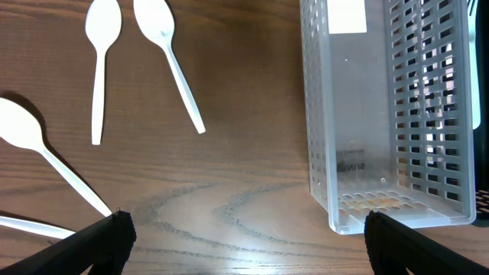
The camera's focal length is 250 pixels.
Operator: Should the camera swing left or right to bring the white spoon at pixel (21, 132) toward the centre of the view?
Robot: Left.
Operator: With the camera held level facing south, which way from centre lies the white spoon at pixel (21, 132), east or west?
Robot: East.
